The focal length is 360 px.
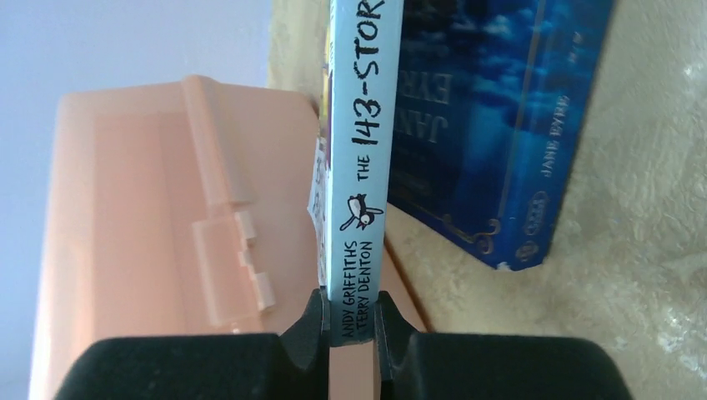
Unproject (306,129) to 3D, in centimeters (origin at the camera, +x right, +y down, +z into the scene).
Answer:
(-4.8, -6.8, 32.7)

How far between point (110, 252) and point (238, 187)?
0.086m

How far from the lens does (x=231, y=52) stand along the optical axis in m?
0.497

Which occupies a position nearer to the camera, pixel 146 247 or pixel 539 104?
pixel 539 104

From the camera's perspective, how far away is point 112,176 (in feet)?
0.833

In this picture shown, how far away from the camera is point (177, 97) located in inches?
12.08

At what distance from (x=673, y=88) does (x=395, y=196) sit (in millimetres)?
129

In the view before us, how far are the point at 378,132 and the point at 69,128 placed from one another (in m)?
0.283

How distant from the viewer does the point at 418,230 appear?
0.242 meters

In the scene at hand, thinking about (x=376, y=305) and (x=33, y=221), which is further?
(x=33, y=221)

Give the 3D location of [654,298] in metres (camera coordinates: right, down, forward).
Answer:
(0.101, 0.032, 0.123)

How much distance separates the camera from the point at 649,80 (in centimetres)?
11.6

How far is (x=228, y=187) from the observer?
24.2 cm

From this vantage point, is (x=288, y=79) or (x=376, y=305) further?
(x=288, y=79)

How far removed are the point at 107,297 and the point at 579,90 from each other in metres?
0.256

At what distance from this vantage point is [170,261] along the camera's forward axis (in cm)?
22.3

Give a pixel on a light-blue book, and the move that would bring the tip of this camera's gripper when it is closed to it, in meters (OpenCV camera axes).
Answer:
(364, 167), offset (0.004, -0.047, -0.039)

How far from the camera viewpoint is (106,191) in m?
0.246
